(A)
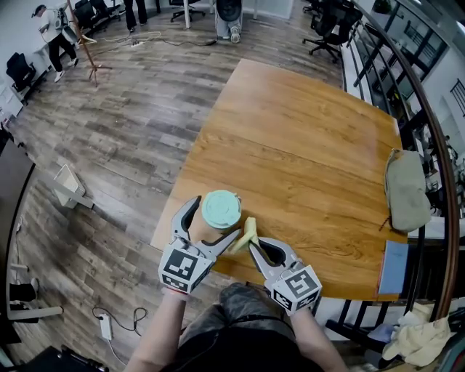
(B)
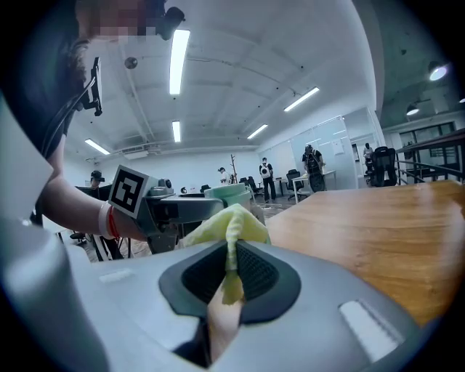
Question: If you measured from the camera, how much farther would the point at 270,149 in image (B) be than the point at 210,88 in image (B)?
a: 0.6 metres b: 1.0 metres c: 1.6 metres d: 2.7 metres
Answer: d: 2.7 metres

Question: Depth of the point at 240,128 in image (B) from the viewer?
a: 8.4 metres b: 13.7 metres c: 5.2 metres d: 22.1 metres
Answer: c: 5.2 metres

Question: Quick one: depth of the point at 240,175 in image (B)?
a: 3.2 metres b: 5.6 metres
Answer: b: 5.6 metres

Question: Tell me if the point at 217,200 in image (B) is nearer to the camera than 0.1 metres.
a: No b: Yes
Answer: a: No

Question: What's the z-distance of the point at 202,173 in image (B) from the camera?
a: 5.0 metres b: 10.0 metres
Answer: a: 5.0 metres

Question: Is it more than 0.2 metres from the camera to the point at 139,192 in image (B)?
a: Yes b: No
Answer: b: No

